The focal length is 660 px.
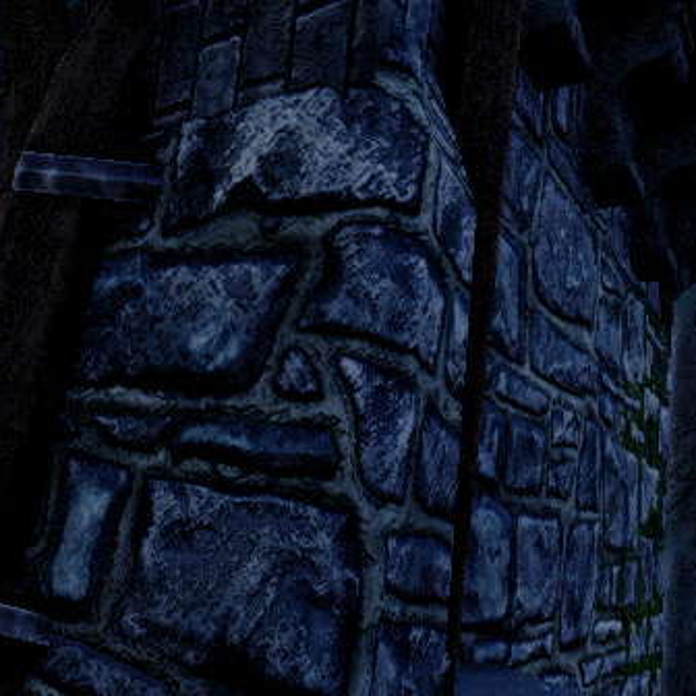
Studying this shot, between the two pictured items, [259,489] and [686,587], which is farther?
[686,587]

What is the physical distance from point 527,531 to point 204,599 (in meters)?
1.55

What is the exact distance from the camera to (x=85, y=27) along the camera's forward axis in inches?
74.9

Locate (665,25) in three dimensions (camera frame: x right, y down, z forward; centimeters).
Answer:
(142, -148, 326)

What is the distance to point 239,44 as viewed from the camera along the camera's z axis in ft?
5.59

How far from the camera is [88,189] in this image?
1.75 metres

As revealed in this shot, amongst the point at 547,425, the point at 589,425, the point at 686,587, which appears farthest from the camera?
the point at 589,425

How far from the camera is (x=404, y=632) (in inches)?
50.6

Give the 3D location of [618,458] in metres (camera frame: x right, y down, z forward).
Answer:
(1.37, 0.57, 3.75)

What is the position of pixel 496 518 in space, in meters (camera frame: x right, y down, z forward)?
(0.46, 0.55, 2.27)

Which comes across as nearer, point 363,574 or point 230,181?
point 363,574

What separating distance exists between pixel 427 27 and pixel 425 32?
2cm

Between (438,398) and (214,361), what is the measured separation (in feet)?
1.59

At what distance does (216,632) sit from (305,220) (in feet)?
2.78

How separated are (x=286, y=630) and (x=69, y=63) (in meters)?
1.69

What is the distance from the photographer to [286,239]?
1.44 meters

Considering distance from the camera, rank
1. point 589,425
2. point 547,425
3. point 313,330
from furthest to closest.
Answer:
point 589,425 → point 547,425 → point 313,330

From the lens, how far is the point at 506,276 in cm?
237

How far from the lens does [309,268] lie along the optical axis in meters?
1.38

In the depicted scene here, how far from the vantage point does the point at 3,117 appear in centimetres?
236

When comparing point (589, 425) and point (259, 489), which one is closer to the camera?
point (259, 489)

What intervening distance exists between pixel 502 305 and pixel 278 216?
110cm

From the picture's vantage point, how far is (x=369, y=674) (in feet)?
3.86
